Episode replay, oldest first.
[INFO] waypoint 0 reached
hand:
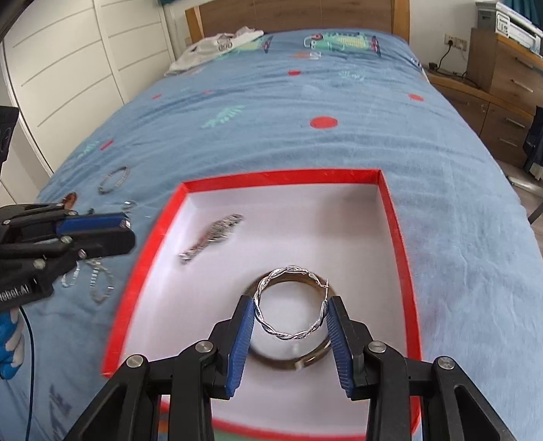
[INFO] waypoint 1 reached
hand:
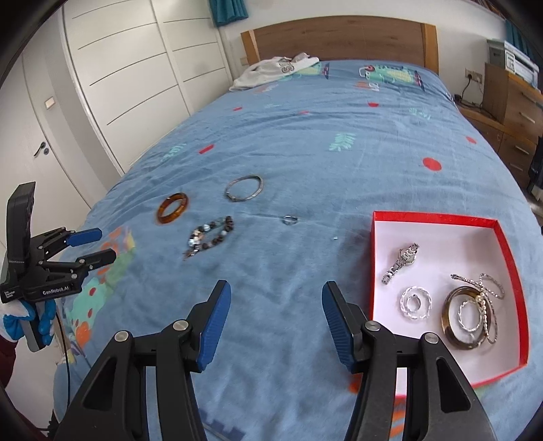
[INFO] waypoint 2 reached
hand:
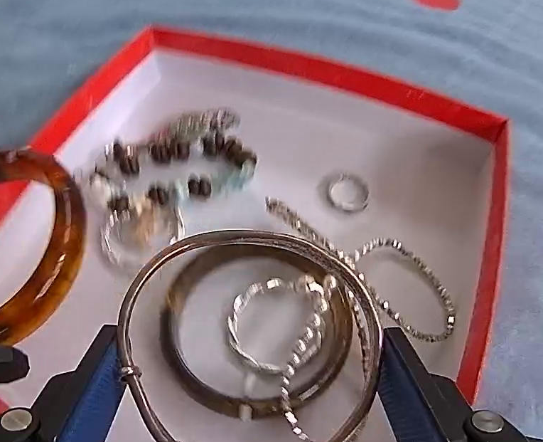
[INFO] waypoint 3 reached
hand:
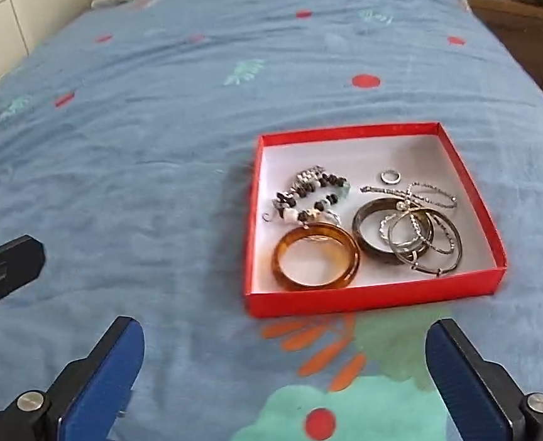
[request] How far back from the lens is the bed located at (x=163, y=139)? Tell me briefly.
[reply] Approximately 494 mm.
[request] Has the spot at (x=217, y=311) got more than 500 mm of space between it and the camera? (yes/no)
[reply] No.
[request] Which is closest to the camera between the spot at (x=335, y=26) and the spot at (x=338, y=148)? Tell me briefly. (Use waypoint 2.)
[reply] Going with the spot at (x=338, y=148).
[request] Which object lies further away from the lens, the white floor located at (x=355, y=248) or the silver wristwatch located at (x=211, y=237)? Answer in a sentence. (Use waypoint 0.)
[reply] The silver wristwatch is further.
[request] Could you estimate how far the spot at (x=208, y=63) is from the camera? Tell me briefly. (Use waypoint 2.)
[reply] Roughly 236 mm.
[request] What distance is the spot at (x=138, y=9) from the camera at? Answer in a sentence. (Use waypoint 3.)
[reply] The spot at (x=138, y=9) sits about 1111 mm away.
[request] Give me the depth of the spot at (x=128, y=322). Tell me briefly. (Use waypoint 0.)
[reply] 152 mm, roughly.
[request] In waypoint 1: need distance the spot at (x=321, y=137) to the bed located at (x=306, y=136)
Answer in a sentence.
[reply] I'd say 37 mm.
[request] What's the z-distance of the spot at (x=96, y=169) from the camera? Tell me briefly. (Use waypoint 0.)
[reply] Somewhere near 411 mm.
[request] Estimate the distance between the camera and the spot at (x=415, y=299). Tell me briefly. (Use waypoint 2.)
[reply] Around 175 mm.
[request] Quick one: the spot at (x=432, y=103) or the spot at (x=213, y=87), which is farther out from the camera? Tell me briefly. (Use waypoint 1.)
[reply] The spot at (x=213, y=87).
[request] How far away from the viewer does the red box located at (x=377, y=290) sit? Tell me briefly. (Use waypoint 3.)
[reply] Estimated at 274 mm.
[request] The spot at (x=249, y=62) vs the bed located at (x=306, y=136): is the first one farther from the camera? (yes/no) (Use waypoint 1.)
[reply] Yes.
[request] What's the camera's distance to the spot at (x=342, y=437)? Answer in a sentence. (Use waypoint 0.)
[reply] It's about 77 mm away.
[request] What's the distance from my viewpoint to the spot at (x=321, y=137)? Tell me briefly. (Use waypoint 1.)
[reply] About 446 mm.
